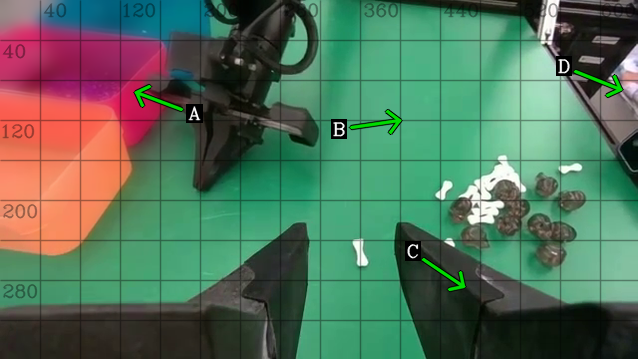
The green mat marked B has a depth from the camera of 39.7 centimeters.
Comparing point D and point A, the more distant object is point D.
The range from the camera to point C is 6.5 centimeters.
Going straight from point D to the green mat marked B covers 253.1 centimeters.
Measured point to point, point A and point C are 35.9 centimeters apart.
